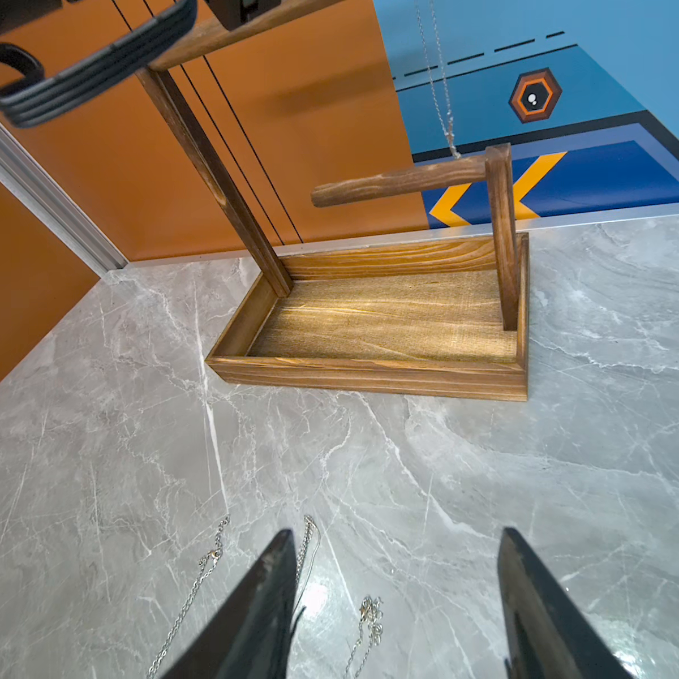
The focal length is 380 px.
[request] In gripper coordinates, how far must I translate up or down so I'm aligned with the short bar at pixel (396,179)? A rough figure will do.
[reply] up by 6 centimetres
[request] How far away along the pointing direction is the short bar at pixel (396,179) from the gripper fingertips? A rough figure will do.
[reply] 22 centimetres
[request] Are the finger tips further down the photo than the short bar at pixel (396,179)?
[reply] yes
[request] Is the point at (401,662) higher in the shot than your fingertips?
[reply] no
